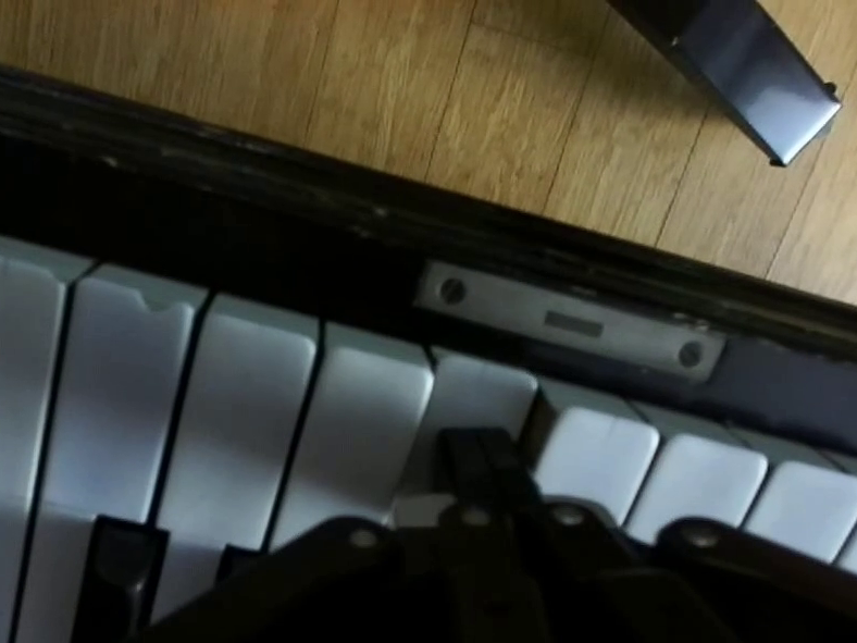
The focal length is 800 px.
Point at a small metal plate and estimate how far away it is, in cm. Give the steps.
Location: (480, 297)
Opposite edges: (422, 280), (717, 361)
Size in pixels = √((717 − 422)² + (361 − 280)²) = 306 px
Actual size ≈ 6.8 cm
Distance from the camera = focal length × actual size / size in pixels = 800 × 6.8 / 306 = 17.8 cm
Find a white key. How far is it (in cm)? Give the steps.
Location: (258, 341)
Opposite edges: (172, 453), (280, 480)
Size in pixels = √((280 − 172)² + (480 − 453)²) = 111 px
Actual size ≈ 2.2 cm
Distance from the camera = focal length × actual size / size in pixels = 800 × 2.2 / 111 = 15.9 cm
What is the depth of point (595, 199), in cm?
85.6
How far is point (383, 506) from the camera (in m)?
0.164
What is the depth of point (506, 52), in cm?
80.1
